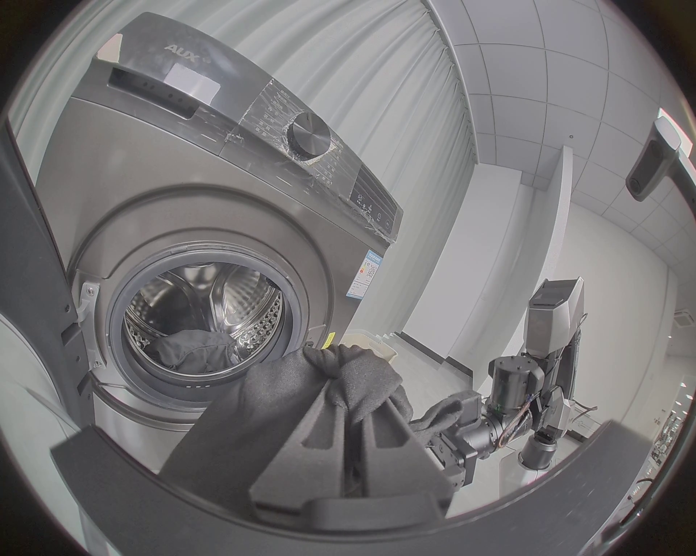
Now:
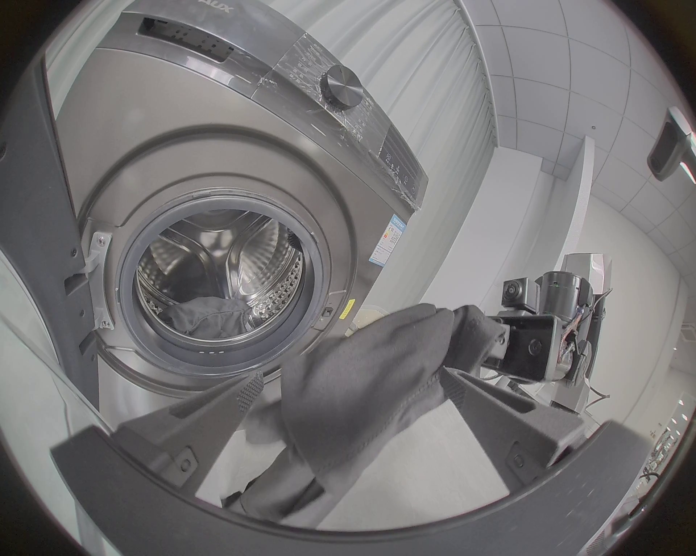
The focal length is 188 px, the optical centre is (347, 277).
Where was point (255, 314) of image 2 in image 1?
[240, 344]
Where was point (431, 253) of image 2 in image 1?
[416, 272]
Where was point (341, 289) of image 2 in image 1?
[320, 323]
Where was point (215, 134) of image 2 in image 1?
[189, 191]
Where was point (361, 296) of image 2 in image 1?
[341, 328]
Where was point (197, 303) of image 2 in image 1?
[183, 337]
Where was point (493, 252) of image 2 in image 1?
[477, 267]
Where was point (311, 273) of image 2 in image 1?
[290, 312]
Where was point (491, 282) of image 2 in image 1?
[477, 296]
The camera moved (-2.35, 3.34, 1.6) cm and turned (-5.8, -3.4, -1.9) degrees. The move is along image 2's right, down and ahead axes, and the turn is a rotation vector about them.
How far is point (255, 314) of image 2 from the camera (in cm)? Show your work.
In image 1: (240, 344)
Lens distortion: too large to triangulate
Estimated depth ~ 51.5 cm
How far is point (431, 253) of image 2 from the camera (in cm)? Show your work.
In image 1: (416, 272)
Lens distortion: small
Corrected for the turn = (416, 272) rotated by (5.8, 3.4, 1.9) degrees = (430, 255)
Shift in y = 255 - 253 = 2 px, too small to triangulate
Estimated depth ~ 198.8 cm
